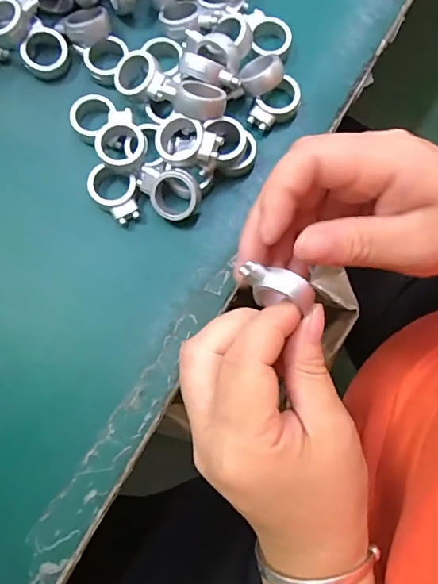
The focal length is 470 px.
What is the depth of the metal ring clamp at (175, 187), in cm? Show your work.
Edge pixels: (137, 185), (199, 185)
True span ≈ 3.3 cm
Apparent span = 199 - 137 = 62 px
Depth = focal length × true span / apparent span = 470 × 3.3 / 62 = 25.0 cm
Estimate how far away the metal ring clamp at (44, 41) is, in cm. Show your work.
Edge pixels: (44, 26), (44, 80)
True span ≈ 3.1 cm
Apparent span = 80 - 26 = 54 px
Depth = focal length × true span / apparent span = 470 × 3.1 / 54 = 27.0 cm
